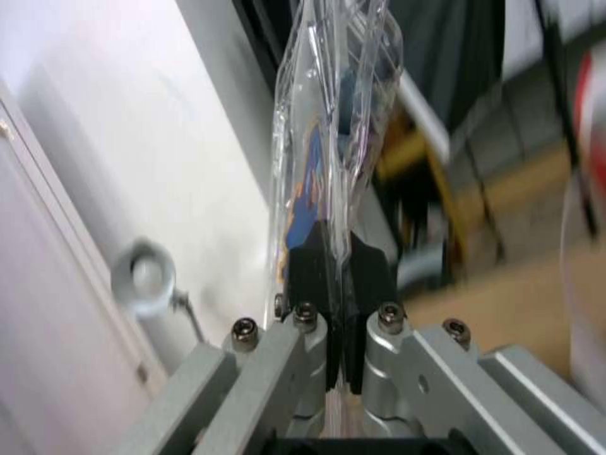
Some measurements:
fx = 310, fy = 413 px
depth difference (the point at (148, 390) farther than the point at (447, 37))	0.215 m
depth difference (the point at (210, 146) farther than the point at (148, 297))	0.158 m
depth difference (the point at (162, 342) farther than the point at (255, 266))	0.160 m
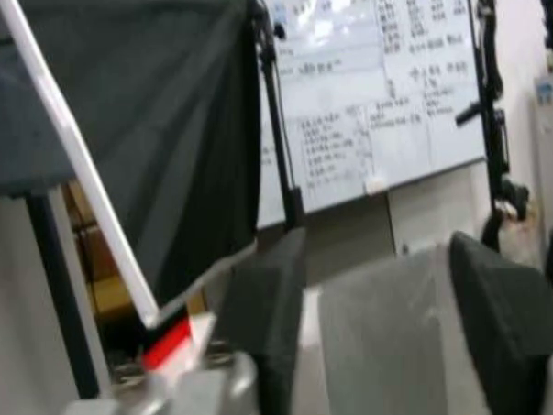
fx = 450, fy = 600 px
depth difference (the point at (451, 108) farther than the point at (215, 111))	1.426 m
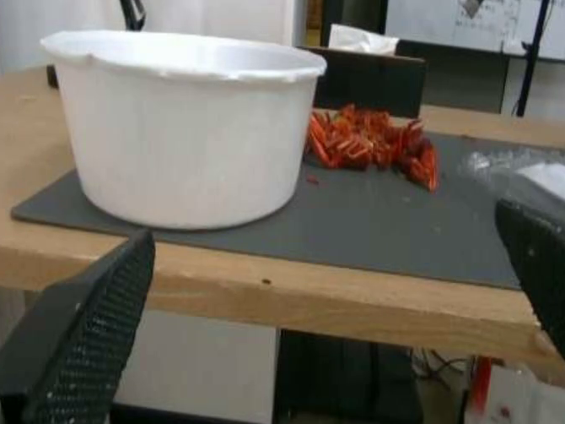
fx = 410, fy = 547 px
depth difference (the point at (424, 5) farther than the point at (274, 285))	2.105 m
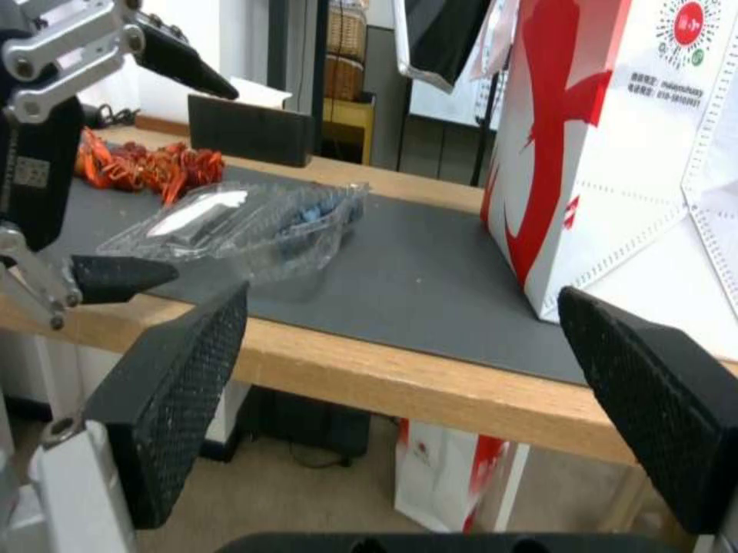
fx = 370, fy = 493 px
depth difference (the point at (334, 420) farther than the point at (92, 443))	1.202 m
